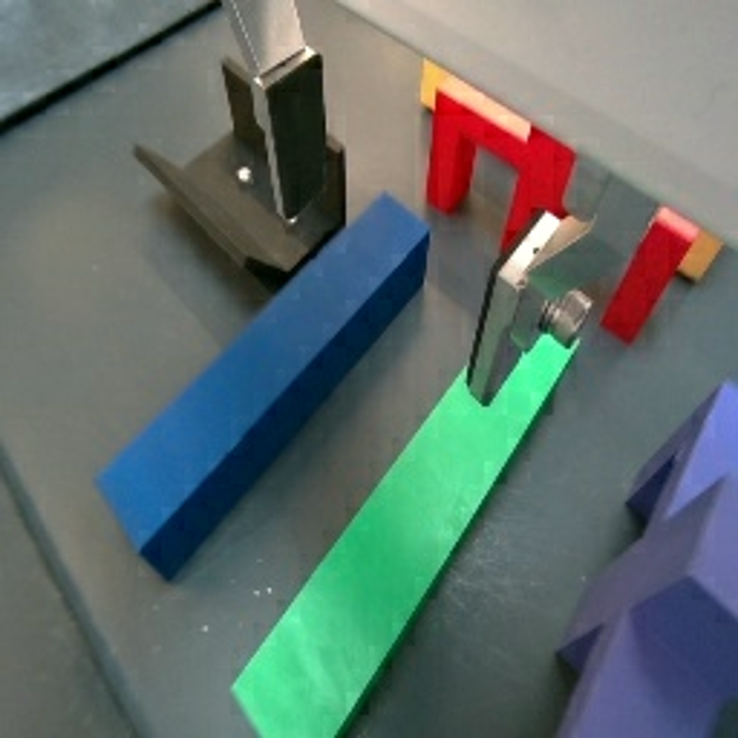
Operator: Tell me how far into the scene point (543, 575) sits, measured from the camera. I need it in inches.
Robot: 8.6 inches
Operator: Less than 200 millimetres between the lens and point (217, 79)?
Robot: no
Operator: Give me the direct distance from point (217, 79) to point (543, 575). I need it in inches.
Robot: 15.5 inches
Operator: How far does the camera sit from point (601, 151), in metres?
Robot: 0.061 metres
